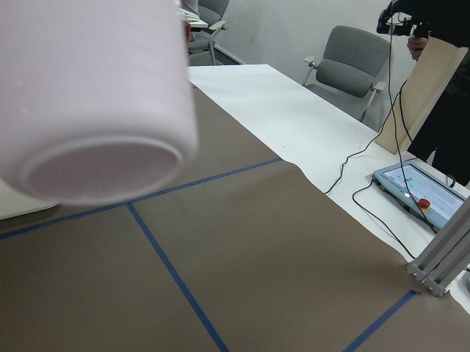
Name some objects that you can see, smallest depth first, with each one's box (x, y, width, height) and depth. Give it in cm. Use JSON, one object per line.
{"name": "wooden board", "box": [375, 37, 93, 117], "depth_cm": 107.3}
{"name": "gray office chair", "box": [303, 26, 86, 96], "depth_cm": 249.1}

